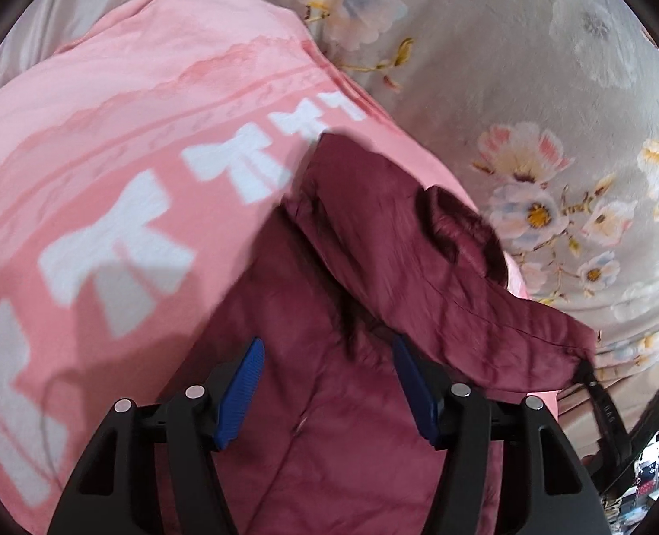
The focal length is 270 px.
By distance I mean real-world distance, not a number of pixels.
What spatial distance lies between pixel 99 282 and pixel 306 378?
148 millimetres

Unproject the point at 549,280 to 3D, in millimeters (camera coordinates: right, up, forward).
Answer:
(671, -38, 605)

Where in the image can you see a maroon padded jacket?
(371, 290)

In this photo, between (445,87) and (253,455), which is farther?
(445,87)

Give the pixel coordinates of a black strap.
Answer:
(600, 402)

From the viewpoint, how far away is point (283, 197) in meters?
0.24

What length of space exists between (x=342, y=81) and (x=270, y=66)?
198mm

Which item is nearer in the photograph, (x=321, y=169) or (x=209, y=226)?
(x=209, y=226)

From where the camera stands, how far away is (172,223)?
0.17 metres

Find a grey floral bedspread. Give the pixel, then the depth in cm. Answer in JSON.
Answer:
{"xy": [523, 118], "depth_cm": 34.3}

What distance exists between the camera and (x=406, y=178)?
15.33 inches

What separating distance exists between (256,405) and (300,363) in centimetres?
4.3

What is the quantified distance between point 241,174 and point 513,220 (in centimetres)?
63.3

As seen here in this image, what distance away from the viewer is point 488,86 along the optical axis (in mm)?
335

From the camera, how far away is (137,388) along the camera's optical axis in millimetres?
106

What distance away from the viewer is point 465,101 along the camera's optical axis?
38.6 cm

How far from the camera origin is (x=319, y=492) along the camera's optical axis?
119mm

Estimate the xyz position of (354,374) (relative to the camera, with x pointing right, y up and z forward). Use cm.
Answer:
(1.9, -8.0, 18.7)

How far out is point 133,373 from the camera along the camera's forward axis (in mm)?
109

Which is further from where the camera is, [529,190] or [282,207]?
[529,190]
